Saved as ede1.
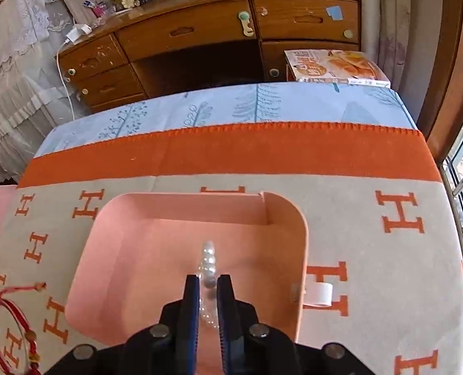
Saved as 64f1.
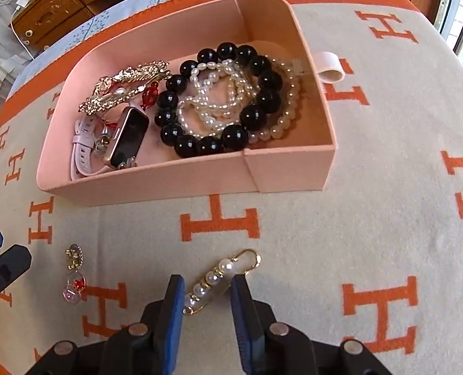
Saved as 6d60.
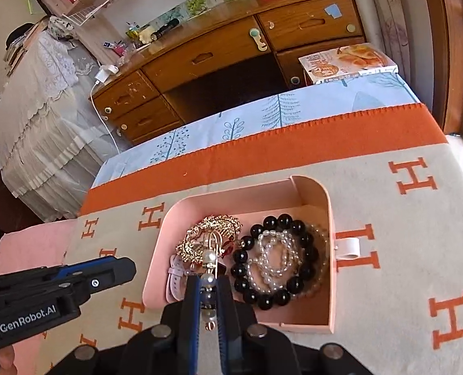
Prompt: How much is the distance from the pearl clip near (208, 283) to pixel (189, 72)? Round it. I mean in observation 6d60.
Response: ~0.94 metres

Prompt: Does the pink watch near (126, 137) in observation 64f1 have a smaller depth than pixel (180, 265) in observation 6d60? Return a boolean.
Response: True

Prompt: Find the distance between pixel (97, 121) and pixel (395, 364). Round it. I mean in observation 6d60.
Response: ~1.42 metres

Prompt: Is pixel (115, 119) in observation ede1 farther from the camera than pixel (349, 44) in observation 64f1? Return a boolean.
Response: True

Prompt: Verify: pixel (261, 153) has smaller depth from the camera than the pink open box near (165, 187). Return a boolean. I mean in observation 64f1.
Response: True

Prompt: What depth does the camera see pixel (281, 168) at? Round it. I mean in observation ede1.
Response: ~0.25 metres

